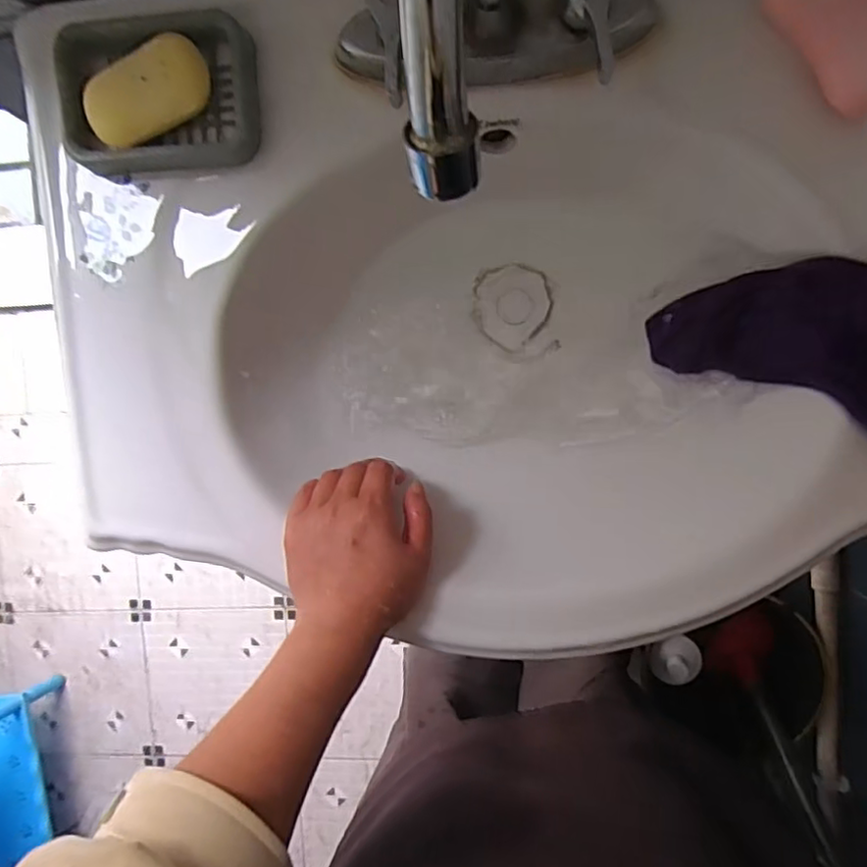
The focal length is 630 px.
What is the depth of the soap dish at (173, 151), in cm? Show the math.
Opposite edges: (59, 93), (259, 93)
True size ≈ 11.9 cm
Size in the image = 259 - 59 = 200 px
Depth = focal length · true size / size in the image = 630 · 11.9 / 200 = 37.5 cm
